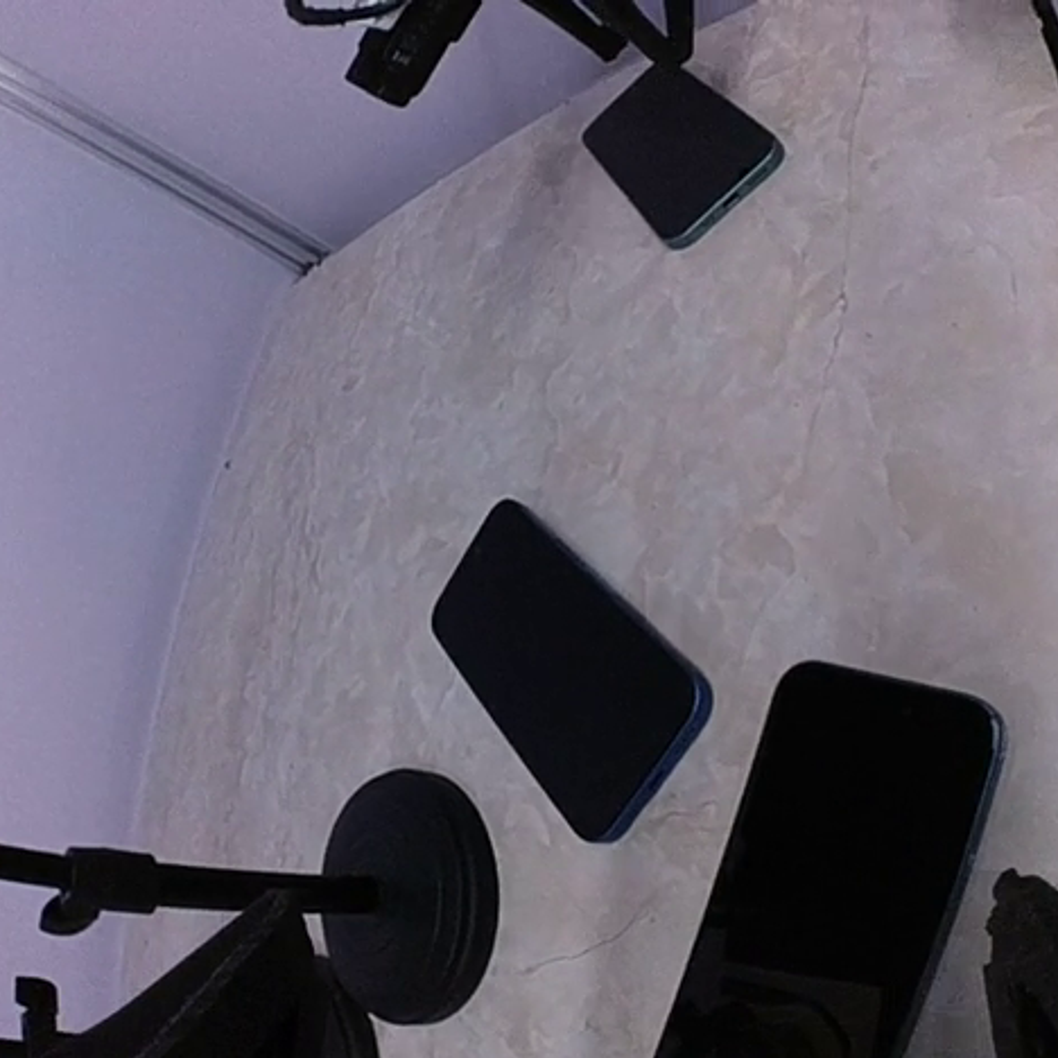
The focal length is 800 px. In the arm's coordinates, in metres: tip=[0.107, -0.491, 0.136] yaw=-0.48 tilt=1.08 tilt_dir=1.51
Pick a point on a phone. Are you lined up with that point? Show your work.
Phone: at (873, 774)
Going straight down, the gripper lands at: (941, 912)
Gap right in the picture: about -0.015 m
Gap up in the picture: about 0.040 m
Picture right, in the arm's axes = (cos(yaw), sin(yaw)) = (cos(-0.48), sin(-0.48)) = (0.887, -0.462)
Picture up, in the arm's axes = (-sin(yaw), cos(yaw)) = (0.462, 0.887)
Move = gap right * picture right + gap up * picture up = -0.015 * (0.887, -0.462) + 0.040 * (0.462, 0.887) = (0.005, 0.042) m
Goal = tip + move = (0.107, -0.491) + (0.005, 0.042) = (0.112, -0.449) m
Distance to move = sqrt(0.005^2 + 0.042^2) = 0.042 m
Lined up (within 0.02 m)? 0.042 >= 0.02, so no
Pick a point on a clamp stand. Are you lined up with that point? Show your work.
Clamp stand: at (405, 891)
Going straight down, the gripper lands at: (941, 912)
Gap right in the picture: about -0.205 m
Gap up in the picture: about 0.015 m
Picture right, in the arm's axes = (cos(yaw), sin(yaw)) = (cos(-0.48), sin(-0.48)) = (0.887, -0.462)
Picture up, in the arm's axes = (-sin(yaw), cos(yaw)) = (0.462, 0.887)
Move = gap right * picture right + gap up * picture up = -0.205 * (0.887, -0.462) + 0.015 * (0.462, 0.887) = (-0.175, 0.108) m
Goal = tip + move = (0.107, -0.491) + (-0.175, 0.108) = (-0.068, -0.383) m
Distance to move = sqrt((-0.175)^2 + 0.108^2) = 0.206 m
Lined up (within 0.02 m)? 0.206 >= 0.02, so no
